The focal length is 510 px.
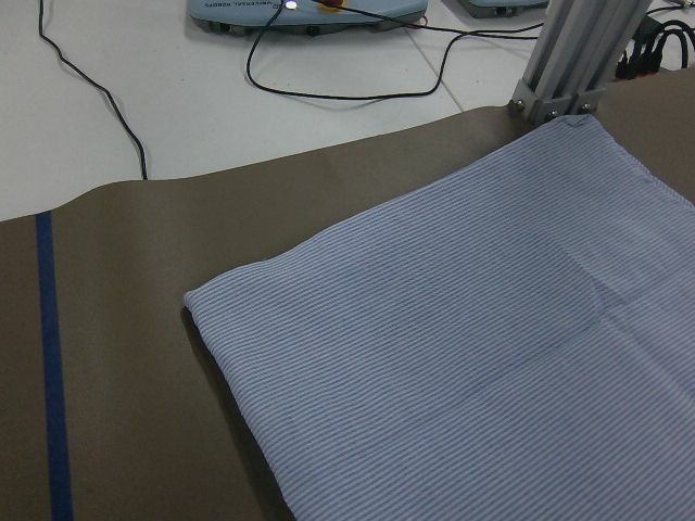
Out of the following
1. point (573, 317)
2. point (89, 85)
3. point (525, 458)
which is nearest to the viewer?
point (525, 458)

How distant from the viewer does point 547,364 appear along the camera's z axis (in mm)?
298

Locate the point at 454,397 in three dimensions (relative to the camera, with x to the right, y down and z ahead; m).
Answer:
(0.060, 0.076, 0.285)

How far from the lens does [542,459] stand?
0.880 feet

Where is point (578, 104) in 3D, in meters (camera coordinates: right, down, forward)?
(0.185, -0.128, 0.406)

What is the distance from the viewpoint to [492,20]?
0.675 metres

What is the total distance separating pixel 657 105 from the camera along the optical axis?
0.434 metres

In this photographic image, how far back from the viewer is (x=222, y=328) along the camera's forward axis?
29.1 cm

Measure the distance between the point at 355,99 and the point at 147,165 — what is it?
24.0cm

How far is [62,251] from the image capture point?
32.5 cm

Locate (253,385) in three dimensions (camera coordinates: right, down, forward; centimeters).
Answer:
(-5.2, 6.8, 28.1)

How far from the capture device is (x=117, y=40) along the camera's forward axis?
0.616 m

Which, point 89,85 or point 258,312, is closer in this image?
point 258,312

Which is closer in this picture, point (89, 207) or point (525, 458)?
point (525, 458)

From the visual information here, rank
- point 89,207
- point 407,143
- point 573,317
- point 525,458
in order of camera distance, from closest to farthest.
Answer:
point 525,458 < point 573,317 < point 89,207 < point 407,143

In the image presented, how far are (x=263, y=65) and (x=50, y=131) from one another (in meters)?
0.244

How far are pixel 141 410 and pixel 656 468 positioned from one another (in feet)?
0.912

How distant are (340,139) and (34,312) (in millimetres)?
343

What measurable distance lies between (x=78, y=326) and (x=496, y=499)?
0.253m

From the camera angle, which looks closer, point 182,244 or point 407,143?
point 182,244

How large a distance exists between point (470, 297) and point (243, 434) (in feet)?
0.522

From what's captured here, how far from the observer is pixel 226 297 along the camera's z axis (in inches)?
11.66

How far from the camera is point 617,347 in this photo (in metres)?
0.305
